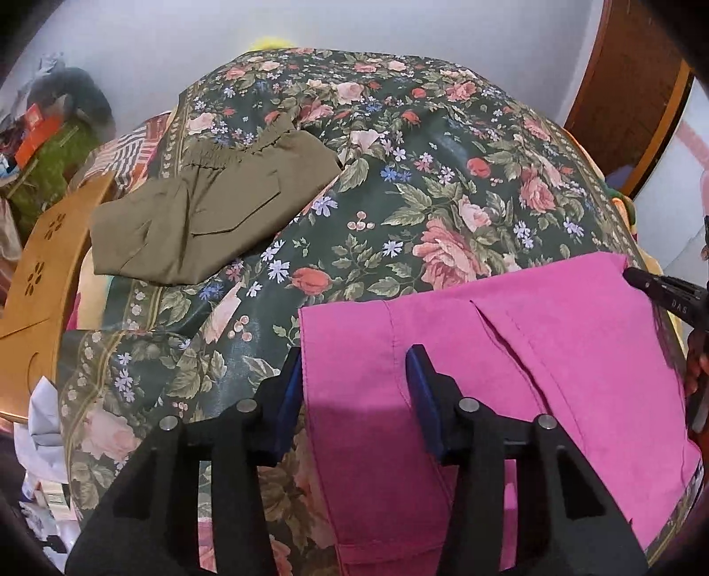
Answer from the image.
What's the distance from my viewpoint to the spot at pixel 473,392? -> Estimated at 4.4 in.
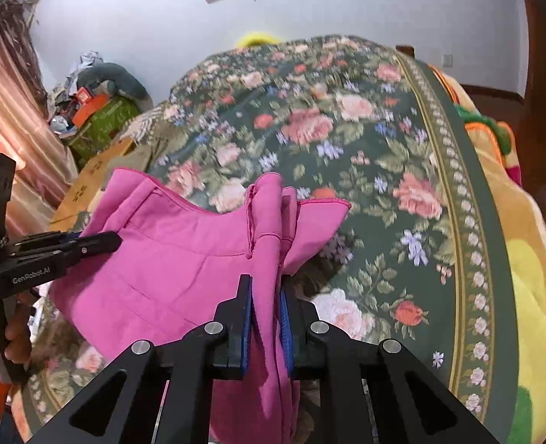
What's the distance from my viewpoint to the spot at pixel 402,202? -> Estimated at 7.1 in.
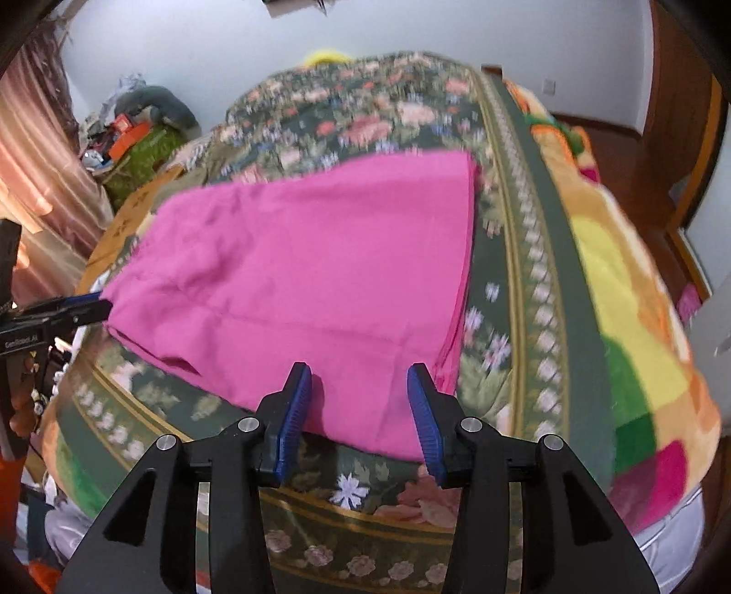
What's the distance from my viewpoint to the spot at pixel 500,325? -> Estimated at 5.9 in.
